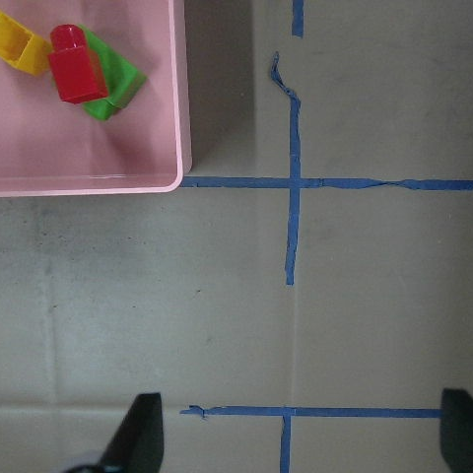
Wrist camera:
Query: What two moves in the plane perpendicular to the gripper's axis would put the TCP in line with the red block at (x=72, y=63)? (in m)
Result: left by 0.17 meters; up by 0.17 meters
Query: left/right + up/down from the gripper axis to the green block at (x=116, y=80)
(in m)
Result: left by 0.14 meters; up by 0.17 meters
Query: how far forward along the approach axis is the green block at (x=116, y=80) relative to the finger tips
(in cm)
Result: 26 centimeters
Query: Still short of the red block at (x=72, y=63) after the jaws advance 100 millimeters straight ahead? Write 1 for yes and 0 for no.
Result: 1
